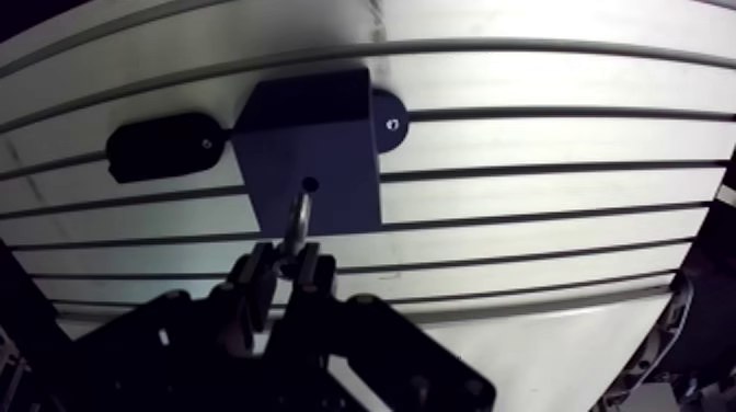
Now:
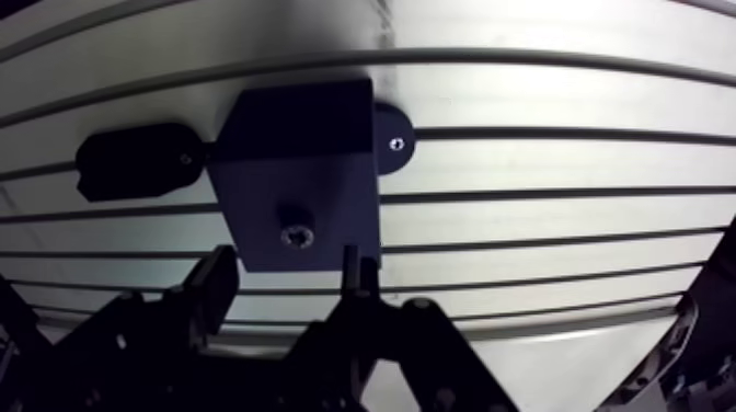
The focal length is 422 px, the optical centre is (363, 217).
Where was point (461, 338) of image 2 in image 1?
moved
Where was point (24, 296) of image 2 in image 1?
[45, 290]
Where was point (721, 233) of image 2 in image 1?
[706, 208]
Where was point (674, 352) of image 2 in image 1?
[672, 332]
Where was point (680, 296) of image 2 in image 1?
[673, 274]
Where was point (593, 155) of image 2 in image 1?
[571, 131]
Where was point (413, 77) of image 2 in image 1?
[404, 66]
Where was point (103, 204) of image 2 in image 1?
[132, 187]
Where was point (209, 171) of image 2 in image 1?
[233, 144]
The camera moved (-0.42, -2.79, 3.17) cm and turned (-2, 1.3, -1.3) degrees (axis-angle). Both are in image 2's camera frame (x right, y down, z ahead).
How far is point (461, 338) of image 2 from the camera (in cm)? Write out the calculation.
Same point in image 1: it moved, so can't triangulate
Depth by eye: about 11.0 cm
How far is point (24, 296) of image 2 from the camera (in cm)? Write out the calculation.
Same point in image 1: (45, 290)
Lens distortion: too large to triangulate
Depth by eye: about 39.5 cm
